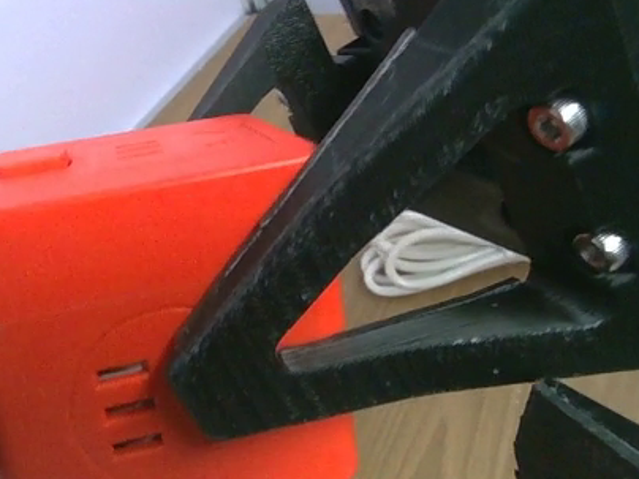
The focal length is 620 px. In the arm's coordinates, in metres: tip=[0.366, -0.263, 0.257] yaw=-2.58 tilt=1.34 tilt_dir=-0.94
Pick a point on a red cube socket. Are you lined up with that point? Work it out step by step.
Red cube socket: at (76, 248)
Where the gripper would land if it went straight down: (239, 423)
Error right in the picture ≈ -0.014 m
Error up in the picture ≈ 0.010 m
Picture right, in the arm's axes = (cos(yaw), sin(yaw)) = (cos(-2.58), sin(-2.58)) = (-0.846, -0.533)
Picture up, in the arm's axes = (-sin(yaw), cos(yaw)) = (0.533, -0.846)
Move = error right × picture right + error up × picture up = -0.014 × (-0.846, -0.533) + 0.010 × (0.533, -0.846) = (0.017, -0.001) m
New position = tip + move = (0.366, -0.263) + (0.017, -0.001) = (0.383, -0.264) m
Length of the move = √(0.017² + (-0.001)²) = 0.017 m
Lined up (within 0.02 m)? 0.017 < 0.02, so yes
